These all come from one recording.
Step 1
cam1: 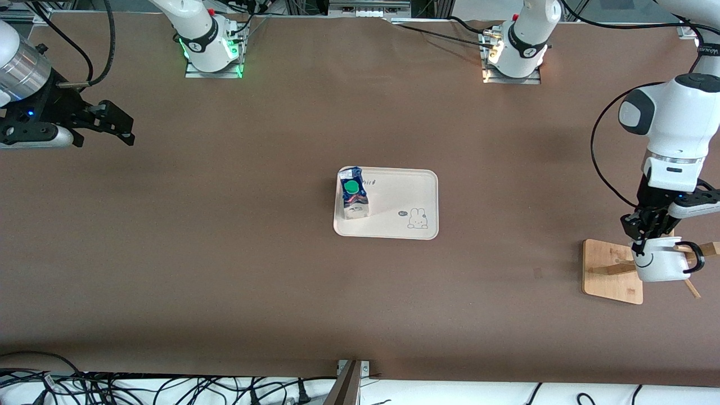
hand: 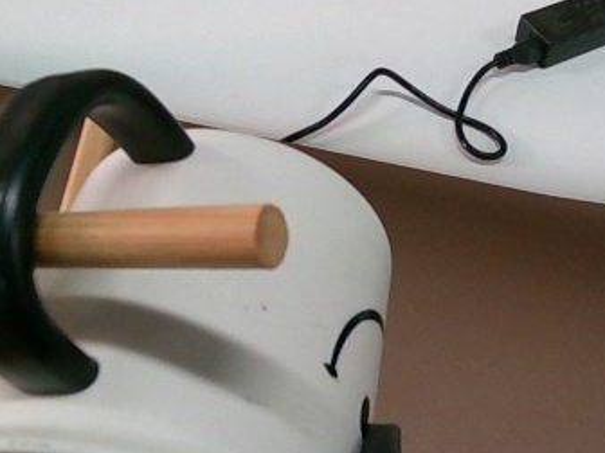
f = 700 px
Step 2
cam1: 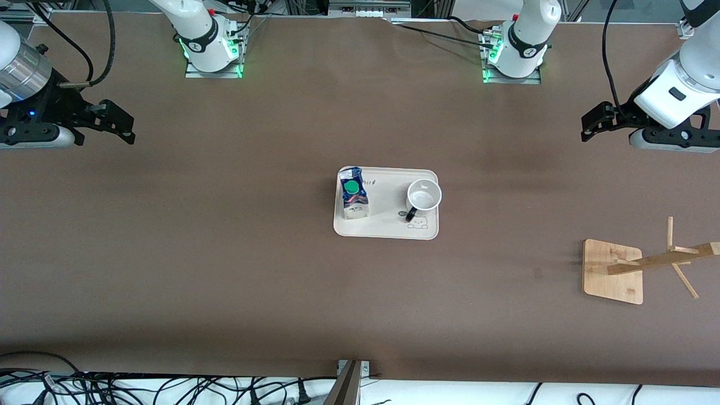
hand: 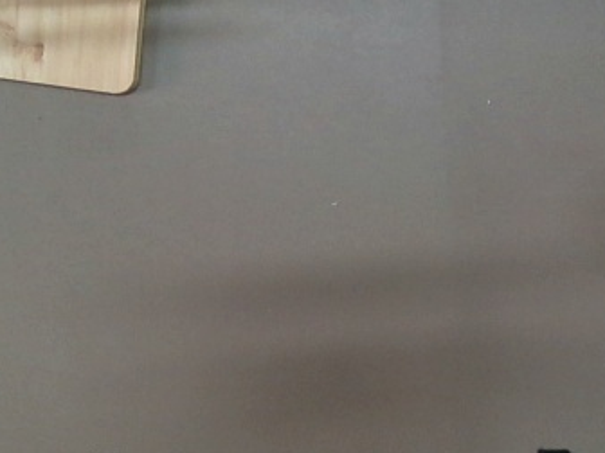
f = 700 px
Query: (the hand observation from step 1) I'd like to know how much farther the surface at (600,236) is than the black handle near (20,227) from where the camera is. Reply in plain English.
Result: 15.0 in, approximately.
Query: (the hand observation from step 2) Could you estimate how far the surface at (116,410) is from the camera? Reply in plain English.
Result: That's 23.6 in.
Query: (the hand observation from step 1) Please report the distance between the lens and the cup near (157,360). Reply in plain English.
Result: Approximately 5.0 in.
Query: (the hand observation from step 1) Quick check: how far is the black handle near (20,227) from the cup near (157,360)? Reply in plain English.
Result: My estimate is 1.4 in.
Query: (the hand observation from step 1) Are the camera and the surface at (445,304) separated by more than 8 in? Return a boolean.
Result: True
